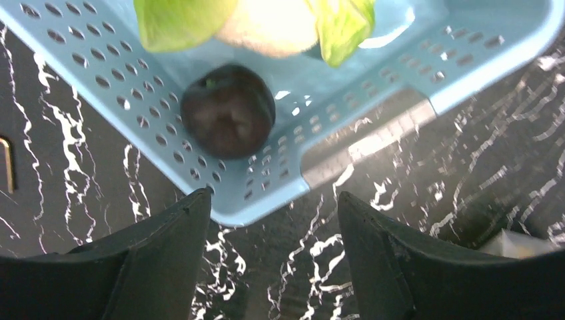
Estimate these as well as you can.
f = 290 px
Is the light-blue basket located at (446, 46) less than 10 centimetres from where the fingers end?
no
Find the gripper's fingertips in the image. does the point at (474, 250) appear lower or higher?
lower
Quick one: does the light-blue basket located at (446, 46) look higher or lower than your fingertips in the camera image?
higher
